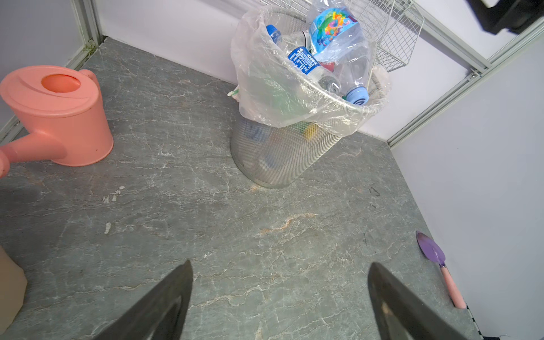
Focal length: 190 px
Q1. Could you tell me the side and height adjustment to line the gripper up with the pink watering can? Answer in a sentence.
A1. You point straight at the pink watering can after moving 30.1 cm to the left and 5.2 cm up.

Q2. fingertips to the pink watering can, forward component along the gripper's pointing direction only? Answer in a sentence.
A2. The remaining forward travel before the fingers are even with the pink watering can is 21.2 cm.

